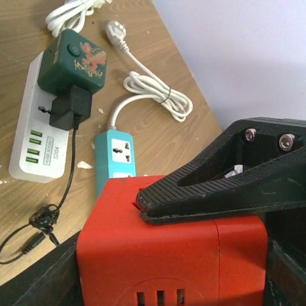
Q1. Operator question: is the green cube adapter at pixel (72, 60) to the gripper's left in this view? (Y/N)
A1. Y.

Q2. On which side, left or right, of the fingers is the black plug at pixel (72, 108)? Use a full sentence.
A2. From the hand's current position, the black plug at pixel (72, 108) is to the left.

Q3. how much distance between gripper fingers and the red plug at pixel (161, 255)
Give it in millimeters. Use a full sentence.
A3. From the end effector fingertips to the red plug at pixel (161, 255) it is 21 mm.

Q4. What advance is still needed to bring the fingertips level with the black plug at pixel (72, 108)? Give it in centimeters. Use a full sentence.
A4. Depth-wise, along the approach, the black plug at pixel (72, 108) lies in front of the fingers by 18.9 cm.

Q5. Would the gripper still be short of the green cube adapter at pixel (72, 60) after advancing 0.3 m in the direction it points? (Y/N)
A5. N.

